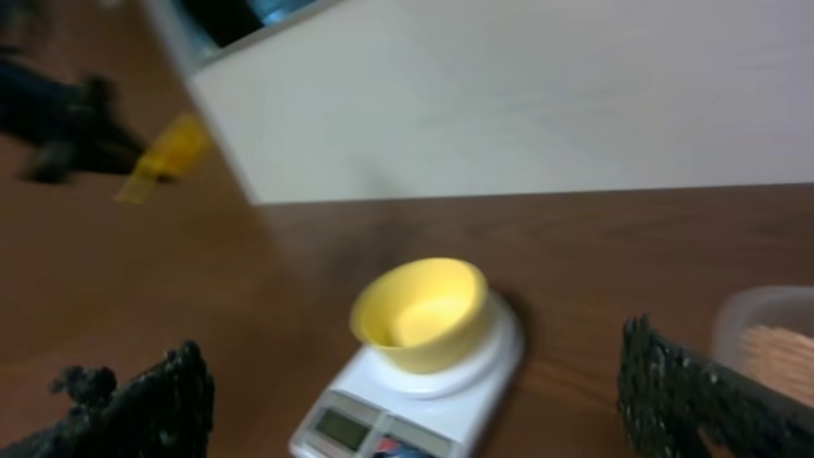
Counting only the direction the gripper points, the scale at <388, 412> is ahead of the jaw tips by 18.8 centimetres.
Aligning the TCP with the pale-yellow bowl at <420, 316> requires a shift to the right.
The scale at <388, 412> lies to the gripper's left.
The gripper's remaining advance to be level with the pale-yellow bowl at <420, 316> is 26.9 centimetres.
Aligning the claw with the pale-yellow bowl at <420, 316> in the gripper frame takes 1.6 centimetres right and 18.3 centimetres down.
